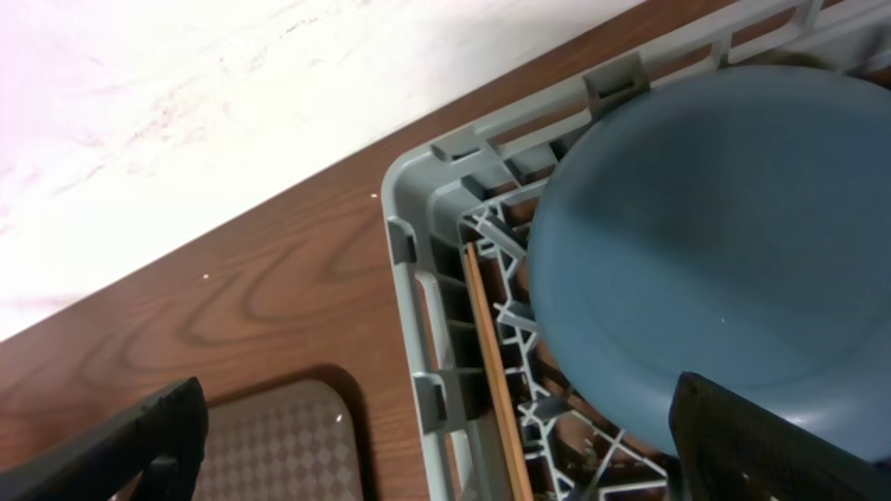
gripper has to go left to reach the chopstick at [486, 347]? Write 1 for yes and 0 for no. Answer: 0
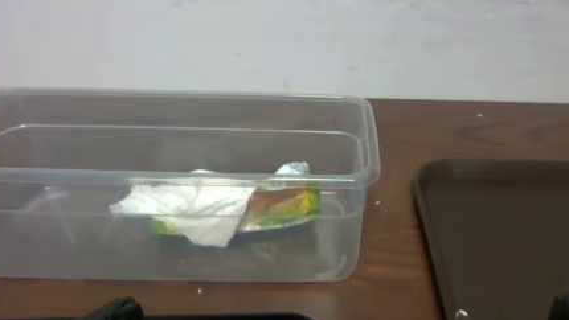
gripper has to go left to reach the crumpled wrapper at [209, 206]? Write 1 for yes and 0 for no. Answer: 1
